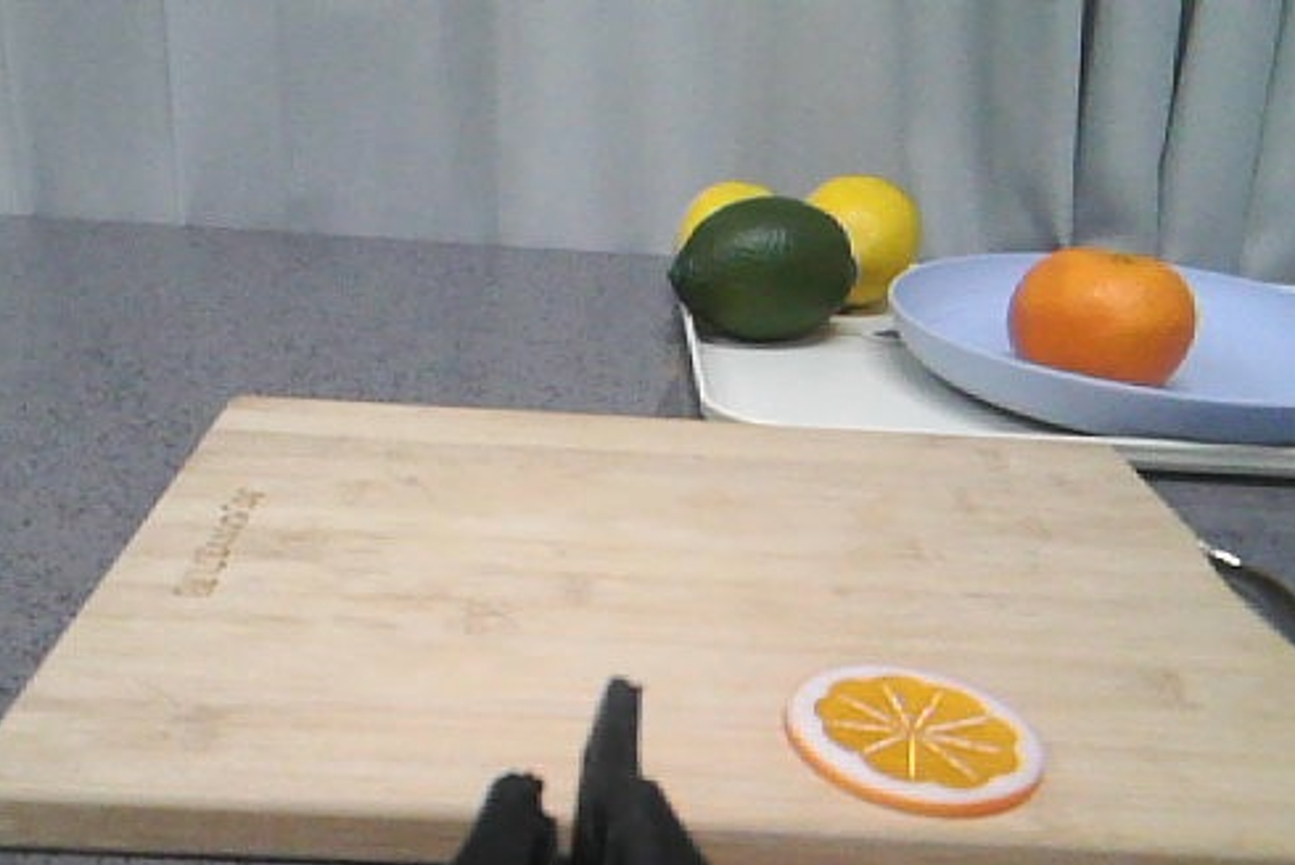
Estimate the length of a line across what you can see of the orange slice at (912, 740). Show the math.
Actual size ≈ 5.8 cm
Opposite edges: (787, 709), (1041, 772)
Size in pixels = √((1041 - 787)² + (772 - 709)²) = 262 px
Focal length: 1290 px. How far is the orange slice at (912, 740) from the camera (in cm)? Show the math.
Depth = focal length × actual size / size in pixels = 1290 × 5.8 / 262 = 28.6 cm
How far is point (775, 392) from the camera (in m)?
0.573
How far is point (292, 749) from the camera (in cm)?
29.3
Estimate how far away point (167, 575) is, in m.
0.360
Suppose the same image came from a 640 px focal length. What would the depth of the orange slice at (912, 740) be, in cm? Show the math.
Depth = focal length × actual size / size in pixels = 640 × 5.8 / 262 = 14.2 cm
